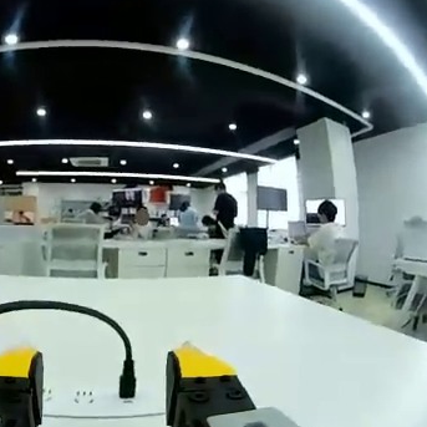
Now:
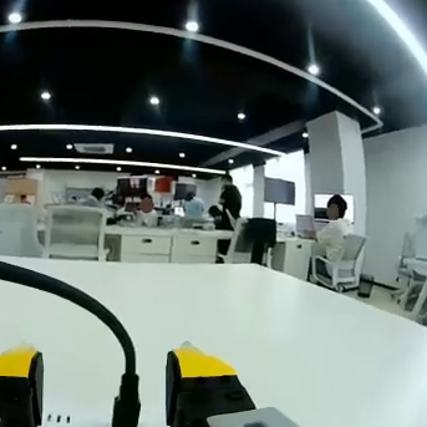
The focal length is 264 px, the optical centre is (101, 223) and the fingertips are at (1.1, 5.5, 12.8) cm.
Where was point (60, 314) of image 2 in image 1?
[61, 317]
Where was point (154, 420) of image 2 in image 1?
[152, 391]
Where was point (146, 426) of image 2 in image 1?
[144, 395]
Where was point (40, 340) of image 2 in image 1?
[40, 338]
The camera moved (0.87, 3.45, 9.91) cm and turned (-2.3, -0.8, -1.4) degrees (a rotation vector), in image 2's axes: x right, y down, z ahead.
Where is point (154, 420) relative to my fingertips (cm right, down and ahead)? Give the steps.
In image 1: (152, 391)
Lens distortion: too large to triangulate
Depth by eye ≈ 14.1 cm
Right of the camera ≈ 3.6 cm
Down from the camera ≈ 13.4 cm
Offset = (right, down, depth) - fingertips = (3.6, 13.4, 14.1) - (1.1, 5.5, 12.8) = (2.5, 7.9, 1.3) cm
Between the fingers? no
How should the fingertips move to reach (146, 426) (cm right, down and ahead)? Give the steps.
In image 1: (144, 395)
Lens distortion: too large to triangulate
Depth by eye ≈ 13.5 cm
Right of the camera ≈ 2.9 cm
Down from the camera ≈ 13.4 cm
Offset = (right, down, depth) - fingertips = (2.9, 13.4, 13.5) - (1.1, 5.5, 12.8) = (1.8, 7.9, 0.7) cm
Between the fingers? no
